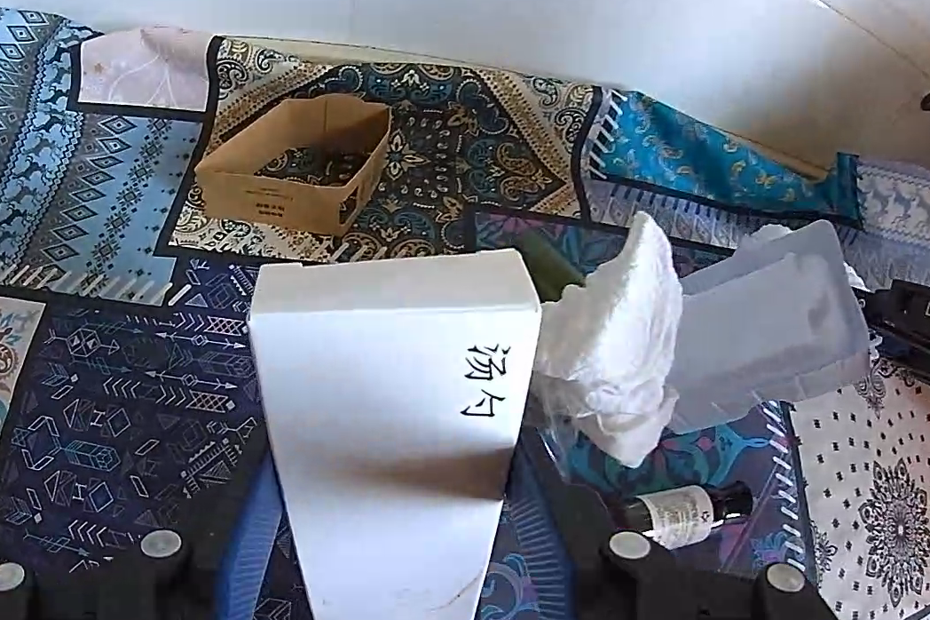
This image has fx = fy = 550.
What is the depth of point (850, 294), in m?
0.15
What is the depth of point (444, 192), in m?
0.31
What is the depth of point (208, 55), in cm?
28.3
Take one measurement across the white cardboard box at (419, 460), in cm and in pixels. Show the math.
Real size ≈ 4.8 cm
Edge pixels: (277, 470), (510, 455)
Apparent size = √((510 - 277)² + (470 - 455)²) = 233 px
